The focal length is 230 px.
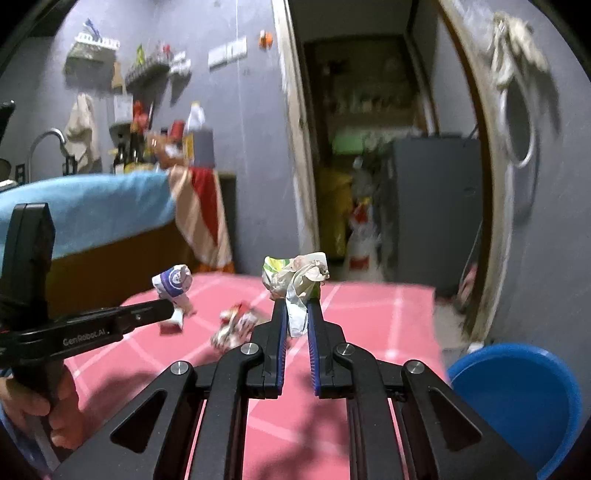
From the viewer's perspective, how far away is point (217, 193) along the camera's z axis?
0.621m

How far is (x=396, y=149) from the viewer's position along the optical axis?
2.875 feet

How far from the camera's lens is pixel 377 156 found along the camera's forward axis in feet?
4.492

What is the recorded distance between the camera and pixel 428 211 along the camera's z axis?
0.918 meters

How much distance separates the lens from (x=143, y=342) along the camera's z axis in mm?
235

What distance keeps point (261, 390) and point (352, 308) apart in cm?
25.5

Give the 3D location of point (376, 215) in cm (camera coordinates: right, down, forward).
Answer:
(60.7, -22.4, 156.3)

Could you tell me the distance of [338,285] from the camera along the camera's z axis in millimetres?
381

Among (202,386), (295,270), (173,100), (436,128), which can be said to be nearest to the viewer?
(202,386)

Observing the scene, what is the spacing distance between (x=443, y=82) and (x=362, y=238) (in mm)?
1308

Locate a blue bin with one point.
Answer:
(517, 398)

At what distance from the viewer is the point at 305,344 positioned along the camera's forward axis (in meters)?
0.245

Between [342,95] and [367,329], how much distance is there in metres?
2.003

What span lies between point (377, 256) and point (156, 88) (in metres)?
1.743

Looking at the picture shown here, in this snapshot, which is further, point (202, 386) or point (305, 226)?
point (305, 226)

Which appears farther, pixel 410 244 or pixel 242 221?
pixel 410 244

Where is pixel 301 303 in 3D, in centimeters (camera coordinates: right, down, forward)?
(0.4, 3.0, 11.6)

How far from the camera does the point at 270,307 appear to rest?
1.105ft

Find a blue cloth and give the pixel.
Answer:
(84, 203)
